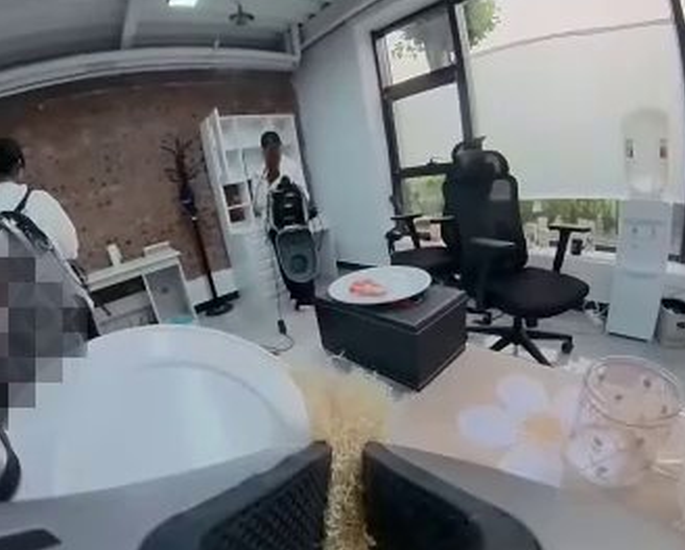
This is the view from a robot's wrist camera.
Which sits closer to the camera, the spot at pixel (491,396) or the spot at pixel (368,105), in this frame? Reply in plain English.
Between the spot at pixel (368,105) and the spot at pixel (491,396), the nearer to the camera turns out to be the spot at pixel (491,396).
How far away does the spot at pixel (404,72) sit from the point where this was shot? Answer in metres. Round it. Reply in plain English.
The distance between the lens and the spot at pixel (404,72) is 2.8 metres.
The spot at pixel (374,293) or the spot at pixel (193,174): which one is nearer the camera? Reply in plain English.
Between the spot at pixel (193,174) and the spot at pixel (374,293), the nearer to the camera turns out to be the spot at pixel (374,293).
Estimate the real-world distance between the spot at pixel (339,172) and the spot at pixel (374,293). Answer in metres. Round it. Reply in plain English.
The straight-line distance between the spot at pixel (339,172) and the spot at pixel (374,293) is 3.2 metres.
i need the depth for the spot at pixel (408,44)
Answer in metres. Round it. Reply in plain English.
The distance from the camera to the spot at pixel (408,44) comes out to 2.7 metres.
Can you tell how far the spot at pixel (339,172) is from the camera? Answer in metres. Round it. Reply in plain English.
The spot at pixel (339,172) appears at a camera distance of 3.4 metres.
In the actual world, the spot at pixel (404,72) is how far from the spot at pixel (193,174)? Answer in metres. Round it. Reply in plain English.
As the crow flies, the spot at pixel (404,72) to the spot at pixel (193,174) is 2.4 metres.
If I drew a straight line from the spot at pixel (491,396) to the spot at pixel (368,105), how long would it be? Answer in metres. Round it. Reply in plain English.
The direct distance between the spot at pixel (491,396) and the spot at pixel (368,105) works out to 3.2 metres.
